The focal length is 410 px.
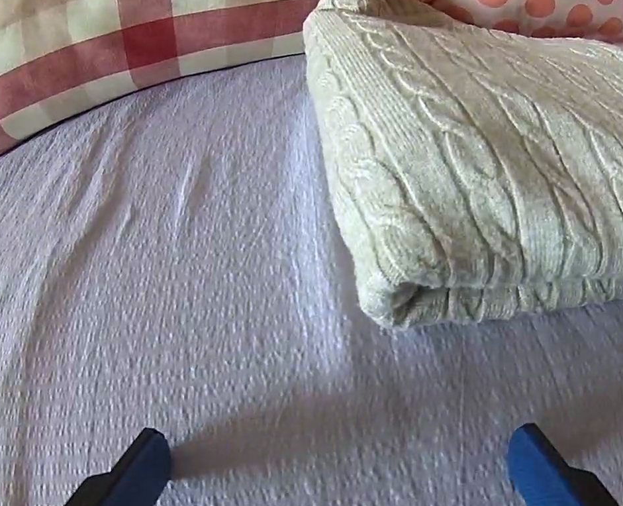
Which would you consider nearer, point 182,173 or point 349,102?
point 349,102

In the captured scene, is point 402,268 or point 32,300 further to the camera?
point 32,300

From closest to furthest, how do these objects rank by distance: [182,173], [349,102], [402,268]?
[402,268], [349,102], [182,173]

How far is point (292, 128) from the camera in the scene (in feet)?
0.657

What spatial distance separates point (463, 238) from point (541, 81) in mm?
85

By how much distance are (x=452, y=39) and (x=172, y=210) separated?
0.458 feet

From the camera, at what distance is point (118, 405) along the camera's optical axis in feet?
0.358

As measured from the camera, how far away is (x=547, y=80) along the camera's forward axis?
13.0cm

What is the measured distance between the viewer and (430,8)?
24.2 cm

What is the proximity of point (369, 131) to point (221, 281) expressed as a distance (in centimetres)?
7.0

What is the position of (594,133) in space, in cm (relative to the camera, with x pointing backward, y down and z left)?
(-10.3, -4.2, -8.8)

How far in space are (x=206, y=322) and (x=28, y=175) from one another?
18.0 cm

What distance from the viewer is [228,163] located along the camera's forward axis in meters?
0.183

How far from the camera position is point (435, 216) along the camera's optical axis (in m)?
0.101

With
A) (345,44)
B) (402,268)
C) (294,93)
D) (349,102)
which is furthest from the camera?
(294,93)

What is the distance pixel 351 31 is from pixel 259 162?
7.2cm

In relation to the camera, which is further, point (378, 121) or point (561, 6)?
point (561, 6)

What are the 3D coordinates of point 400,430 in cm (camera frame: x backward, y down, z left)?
(-10.1, 4.8, -2.4)

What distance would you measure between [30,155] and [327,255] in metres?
0.226

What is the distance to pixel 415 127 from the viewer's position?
0.361 feet

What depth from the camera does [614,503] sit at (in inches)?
2.13

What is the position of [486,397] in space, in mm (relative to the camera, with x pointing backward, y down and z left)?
(-105, 41, -51)

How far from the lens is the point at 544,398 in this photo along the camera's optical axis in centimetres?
10.3
